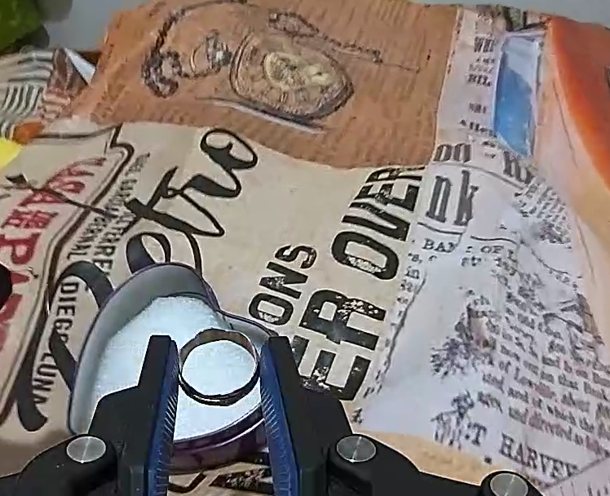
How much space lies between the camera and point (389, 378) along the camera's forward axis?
0.787 feet

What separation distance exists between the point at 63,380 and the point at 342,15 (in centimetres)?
54.1

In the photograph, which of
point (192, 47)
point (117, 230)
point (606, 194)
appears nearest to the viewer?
point (117, 230)

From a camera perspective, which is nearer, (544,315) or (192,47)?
(544,315)

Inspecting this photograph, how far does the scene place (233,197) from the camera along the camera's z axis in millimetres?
350

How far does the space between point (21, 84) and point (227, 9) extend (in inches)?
23.23

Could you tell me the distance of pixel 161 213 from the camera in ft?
1.107

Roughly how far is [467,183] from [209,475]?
0.854 feet

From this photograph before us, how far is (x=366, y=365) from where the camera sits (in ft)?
0.827

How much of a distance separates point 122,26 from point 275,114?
0.252 metres

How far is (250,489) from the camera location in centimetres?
19.1

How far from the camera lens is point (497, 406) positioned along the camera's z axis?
0.212 meters

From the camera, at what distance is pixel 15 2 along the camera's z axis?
131.2cm

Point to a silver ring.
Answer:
(219, 365)

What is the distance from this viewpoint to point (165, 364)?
0.104 metres

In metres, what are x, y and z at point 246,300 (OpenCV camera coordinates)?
(-0.031, 0.028, 0.271)

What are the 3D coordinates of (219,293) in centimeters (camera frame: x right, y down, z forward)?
(-4.6, 2.5, 27.3)

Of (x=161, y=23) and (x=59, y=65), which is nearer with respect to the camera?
(x=161, y=23)
